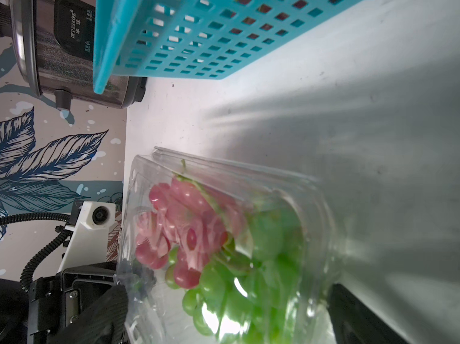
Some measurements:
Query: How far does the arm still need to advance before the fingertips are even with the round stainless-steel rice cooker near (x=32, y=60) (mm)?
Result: Close to 279 millimeters.
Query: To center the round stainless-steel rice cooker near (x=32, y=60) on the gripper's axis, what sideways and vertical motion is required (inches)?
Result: Shift 11.5 inches left and 4.0 inches up.
